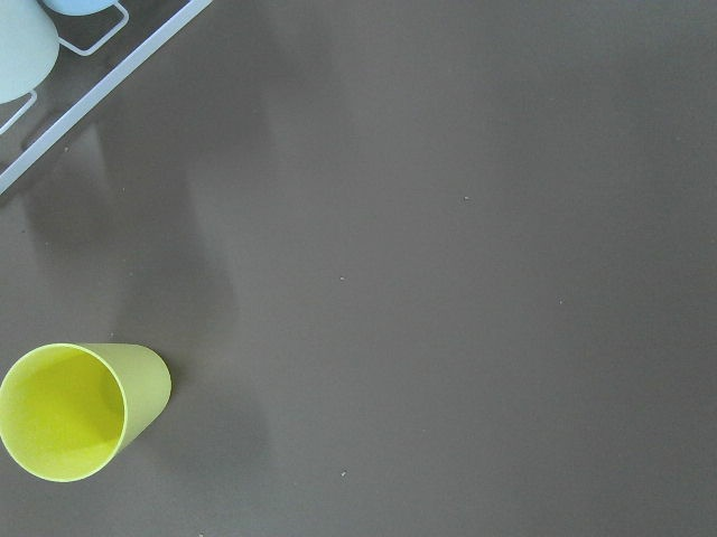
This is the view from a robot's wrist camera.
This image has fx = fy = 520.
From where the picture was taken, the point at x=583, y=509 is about 34.0 centimeters away.
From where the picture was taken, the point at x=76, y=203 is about 36.7 centimeters away.
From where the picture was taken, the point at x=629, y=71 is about 34.6 centimeters away.
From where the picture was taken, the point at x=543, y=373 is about 34.4 centimeters away.
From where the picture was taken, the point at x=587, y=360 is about 34.3 centimeters away.
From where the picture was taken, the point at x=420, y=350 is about 34.9 centimeters away.
